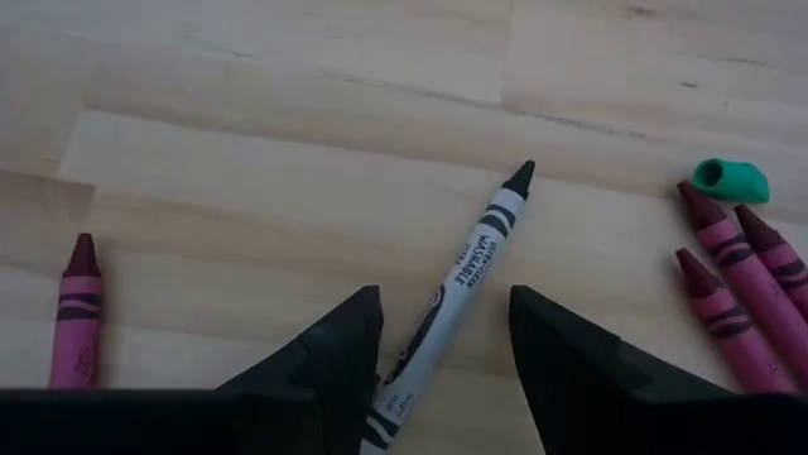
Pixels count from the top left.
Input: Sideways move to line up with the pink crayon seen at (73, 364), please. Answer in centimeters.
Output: It comes to 8.6 centimeters left.
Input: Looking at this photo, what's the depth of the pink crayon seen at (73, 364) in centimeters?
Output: Roughly 9.1 centimeters from the viewpoint.
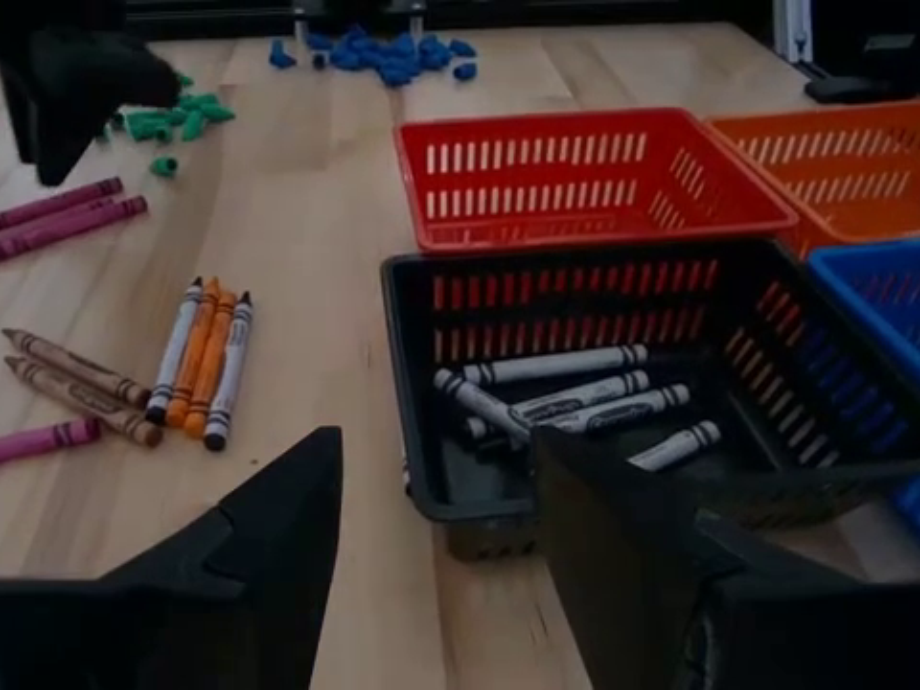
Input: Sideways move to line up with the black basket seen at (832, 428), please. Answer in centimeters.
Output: It comes to 13.9 centimeters right.
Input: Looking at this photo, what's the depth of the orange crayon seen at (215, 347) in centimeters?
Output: Roughly 27.2 centimeters from the viewpoint.
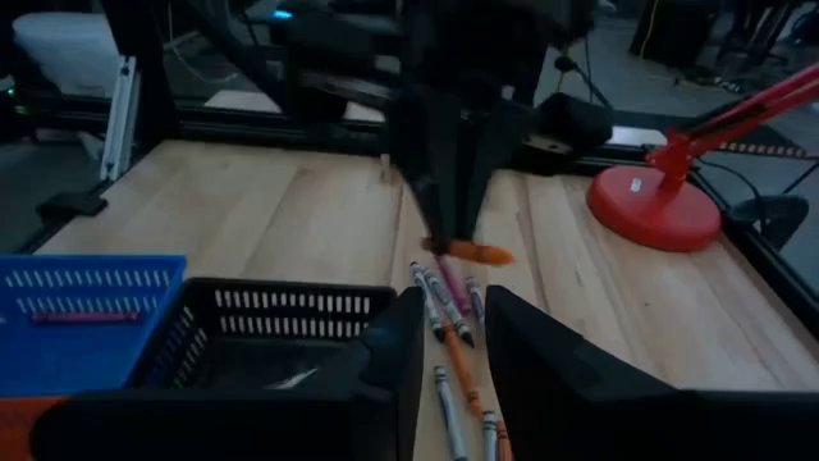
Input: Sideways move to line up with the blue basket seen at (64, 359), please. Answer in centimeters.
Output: It comes to 26.5 centimeters left.
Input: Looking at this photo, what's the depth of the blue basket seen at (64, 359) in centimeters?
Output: Roughly 30.0 centimeters from the viewpoint.
